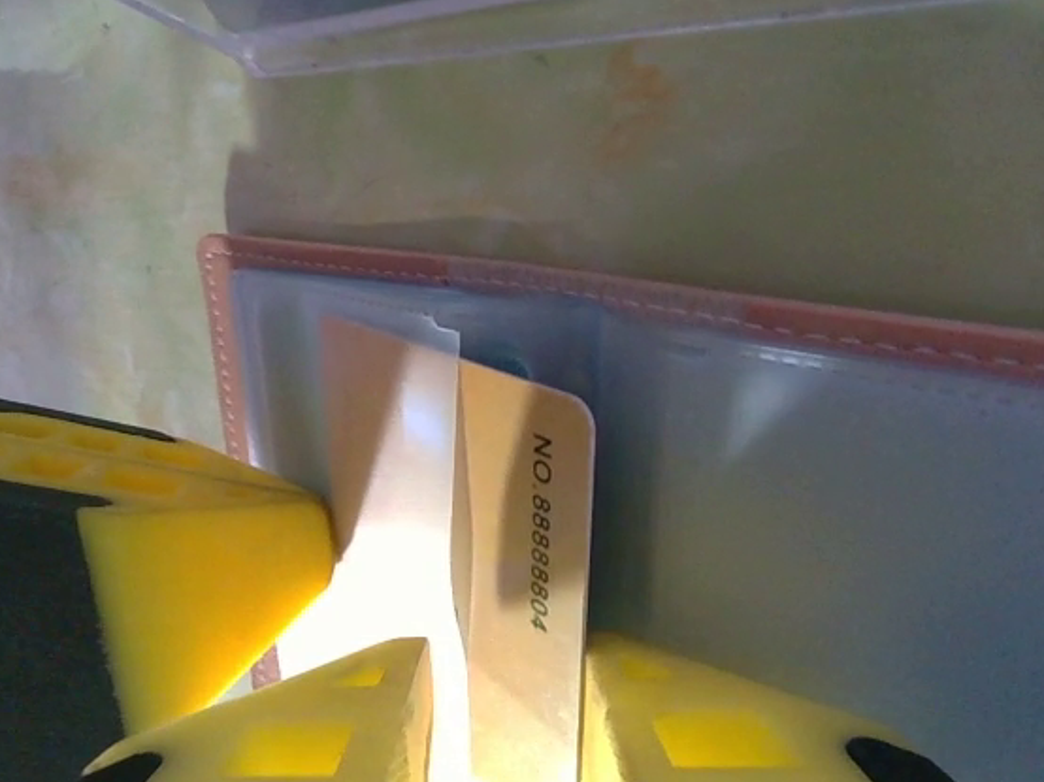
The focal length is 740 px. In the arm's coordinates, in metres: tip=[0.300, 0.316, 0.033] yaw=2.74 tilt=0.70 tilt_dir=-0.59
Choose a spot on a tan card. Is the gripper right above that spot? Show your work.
Tan card: pixel (530, 532)
Where the gripper would land: (515, 657)
Offset right in the picture ≈ 0.002 m
Offset up in the picture ≈ 0.018 m
Picture right, in the arm's axes = (cos(yaw), sin(yaw)) = (cos(2.74), sin(2.74)) = (-0.920, 0.391)
Picture up, in the arm's axes = (-sin(yaw), cos(yaw)) = (-0.391, -0.920)
Move = offset right × picture right + offset up × picture up = 0.002 × (-0.920, 0.391) + 0.018 × (-0.391, -0.920) = (-0.009, -0.016) m
Target = tip + move = (0.300, 0.316) + (-0.009, -0.016) = (0.291, 0.300) m
Length of the move = √((-0.009)² + (-0.016)²) = 0.018 m
Lined up (within 0.02 m)? 0.018 < 0.02, so yes
